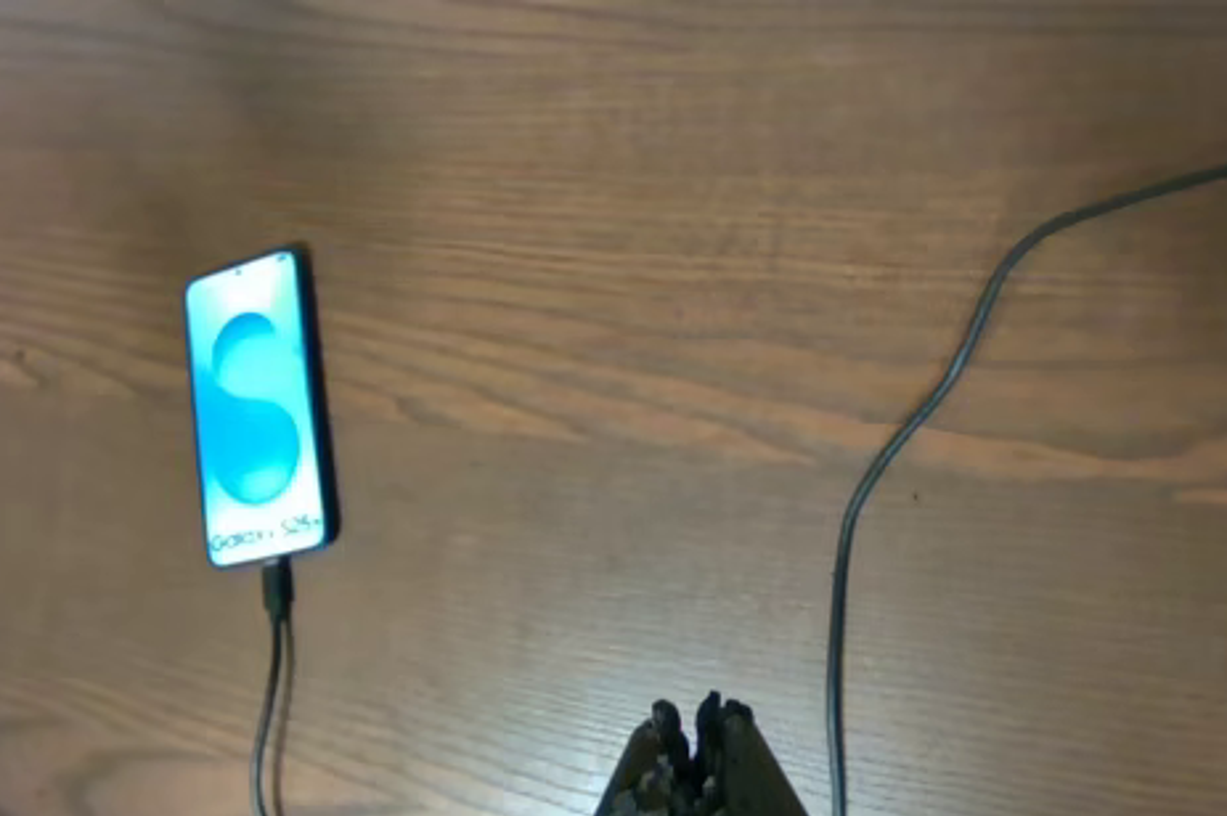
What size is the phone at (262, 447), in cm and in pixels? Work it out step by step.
True span: about 15.7 cm
Endpoints: (243, 262), (274, 557)
Span in pixels = sqrt((274 - 243)^2 + (557 - 262)^2) = 297 px
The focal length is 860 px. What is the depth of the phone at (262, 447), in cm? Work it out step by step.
Distance = focal length * true span / span in pixels = 860 * 15.7 / 297 = 45.5 cm
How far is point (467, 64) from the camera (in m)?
0.44
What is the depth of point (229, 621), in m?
0.45
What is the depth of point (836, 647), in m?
0.36
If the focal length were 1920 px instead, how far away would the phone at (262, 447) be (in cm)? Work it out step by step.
Distance = focal length * true span / span in pixels = 1920 * 15.7 / 297 = 101.5 cm
